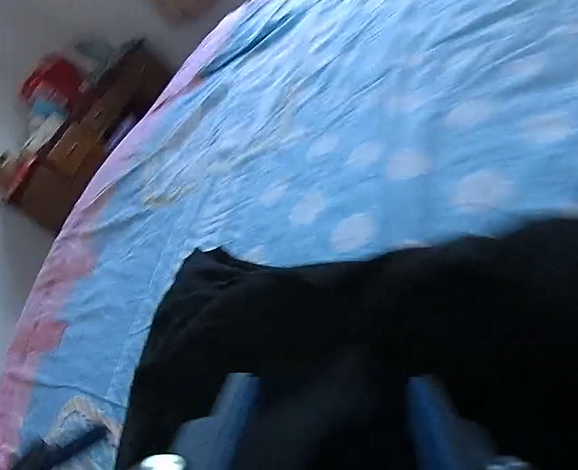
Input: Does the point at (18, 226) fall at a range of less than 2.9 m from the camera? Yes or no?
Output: Yes
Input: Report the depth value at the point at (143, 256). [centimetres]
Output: The point at (143, 256) sits about 47.1 cm away.
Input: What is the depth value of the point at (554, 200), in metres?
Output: 0.165 m, roughly.
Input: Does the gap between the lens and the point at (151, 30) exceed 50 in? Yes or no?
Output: Yes
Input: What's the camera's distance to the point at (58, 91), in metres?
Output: Approximately 2.211 m.
